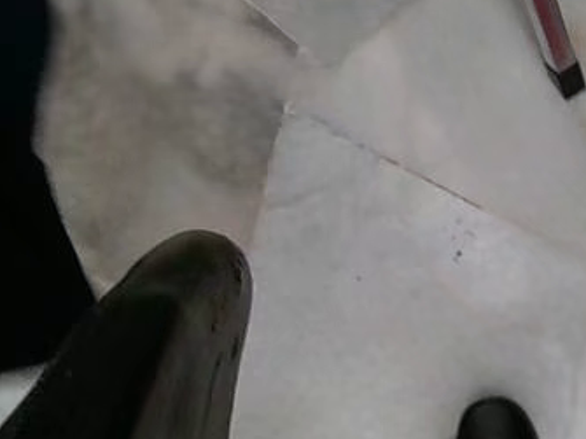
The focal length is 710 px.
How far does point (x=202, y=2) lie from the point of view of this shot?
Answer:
About 713 millimeters
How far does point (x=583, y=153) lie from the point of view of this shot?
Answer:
About 586 millimeters
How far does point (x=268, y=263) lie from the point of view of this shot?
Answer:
About 659 millimeters
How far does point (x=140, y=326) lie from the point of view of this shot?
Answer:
About 73 millimeters
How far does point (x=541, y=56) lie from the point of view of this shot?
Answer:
About 605 millimeters
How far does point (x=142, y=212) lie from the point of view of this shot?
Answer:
About 704 millimeters
